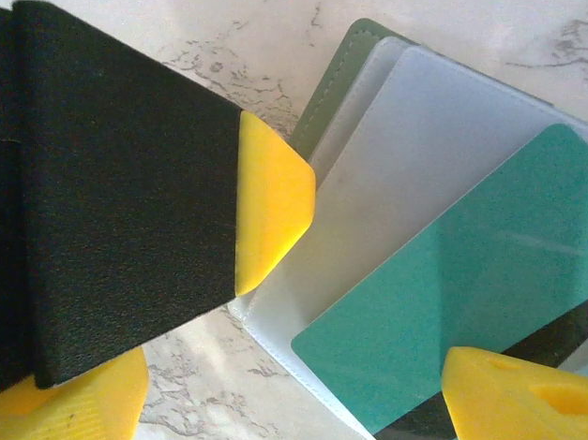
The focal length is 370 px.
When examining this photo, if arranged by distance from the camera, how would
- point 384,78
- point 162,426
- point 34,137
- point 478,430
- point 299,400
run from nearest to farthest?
1. point 34,137
2. point 478,430
3. point 384,78
4. point 299,400
5. point 162,426

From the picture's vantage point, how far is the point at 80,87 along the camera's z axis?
0.053 m

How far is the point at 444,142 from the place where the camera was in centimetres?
9.1

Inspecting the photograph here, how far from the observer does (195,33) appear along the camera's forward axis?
5.68 inches

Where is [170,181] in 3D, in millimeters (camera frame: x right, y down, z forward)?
(-21, -7, 62)

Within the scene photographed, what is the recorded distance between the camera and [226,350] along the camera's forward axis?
13.8 cm

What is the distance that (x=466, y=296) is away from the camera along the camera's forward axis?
8.9cm

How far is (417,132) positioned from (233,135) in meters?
0.050

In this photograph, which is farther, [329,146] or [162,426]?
[162,426]

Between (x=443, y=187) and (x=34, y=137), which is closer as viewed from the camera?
(x=34, y=137)

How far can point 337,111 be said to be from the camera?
10.8 centimetres

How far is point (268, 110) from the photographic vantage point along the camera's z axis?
0.130 m

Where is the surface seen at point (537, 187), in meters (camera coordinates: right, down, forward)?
(0.055, -0.007, 0.083)

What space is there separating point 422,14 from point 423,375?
0.330 feet

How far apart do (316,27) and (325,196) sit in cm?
5.9

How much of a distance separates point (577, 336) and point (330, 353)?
0.192 feet

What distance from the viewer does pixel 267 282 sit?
113mm

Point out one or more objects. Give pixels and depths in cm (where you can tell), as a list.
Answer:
- teal card (462, 275): 8.9 cm
- clear sleeves (415, 125)
